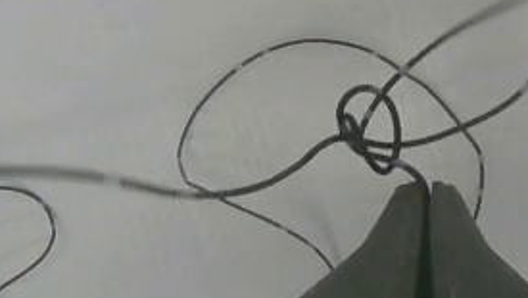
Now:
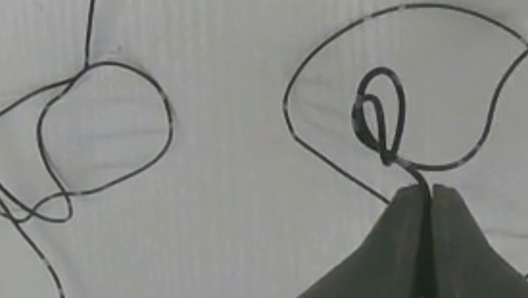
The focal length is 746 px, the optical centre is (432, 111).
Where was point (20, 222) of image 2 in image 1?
out of view
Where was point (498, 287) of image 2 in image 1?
on the gripper
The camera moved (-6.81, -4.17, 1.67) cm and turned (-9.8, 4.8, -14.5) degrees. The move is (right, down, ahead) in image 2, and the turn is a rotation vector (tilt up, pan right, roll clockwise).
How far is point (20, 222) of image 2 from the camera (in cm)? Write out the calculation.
In image 1: out of view, so can't triangulate
Depth ~ 31.3 cm
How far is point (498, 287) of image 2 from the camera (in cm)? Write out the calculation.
In image 1: it moves with the camera, so can't triangulate
Depth ~ 9.1 cm
